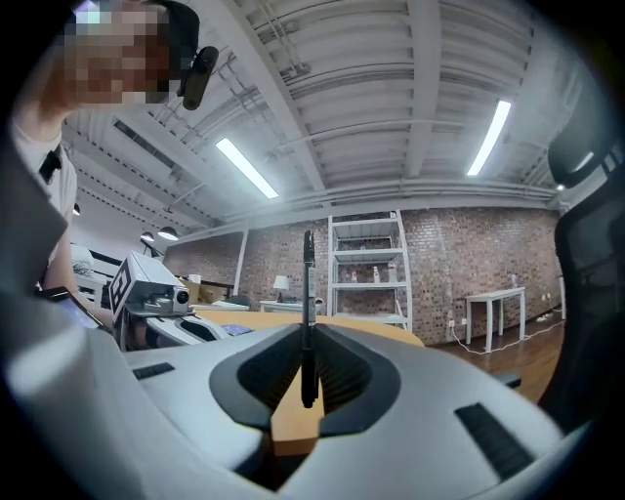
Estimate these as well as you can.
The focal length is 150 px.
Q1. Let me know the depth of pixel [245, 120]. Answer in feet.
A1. approx. 4.7 ft

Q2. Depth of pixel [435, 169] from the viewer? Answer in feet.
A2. approx. 6.2 ft

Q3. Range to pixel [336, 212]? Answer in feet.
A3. approx. 8.6 ft

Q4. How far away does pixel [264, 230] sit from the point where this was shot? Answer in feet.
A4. approx. 9.9 ft

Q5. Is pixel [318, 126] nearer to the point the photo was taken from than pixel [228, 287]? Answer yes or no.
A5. yes

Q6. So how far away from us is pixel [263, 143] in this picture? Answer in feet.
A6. approx. 5.9 ft

